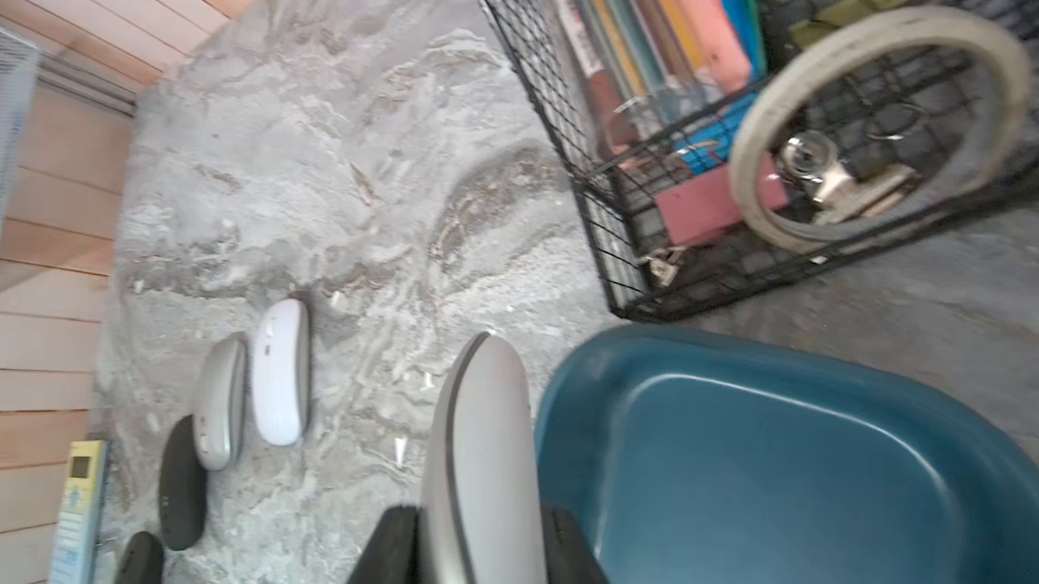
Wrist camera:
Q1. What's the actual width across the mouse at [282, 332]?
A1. 50 mm

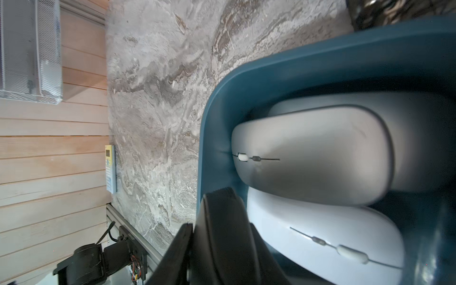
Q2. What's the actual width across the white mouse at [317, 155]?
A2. 54 mm

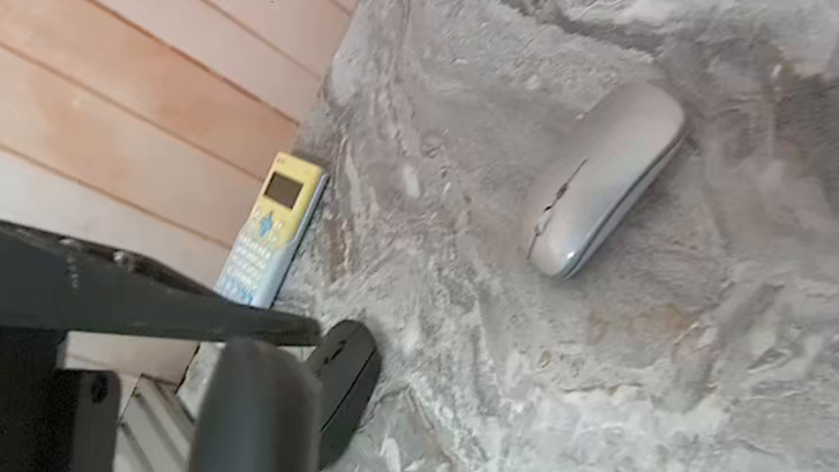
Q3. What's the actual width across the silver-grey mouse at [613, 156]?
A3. 48 mm

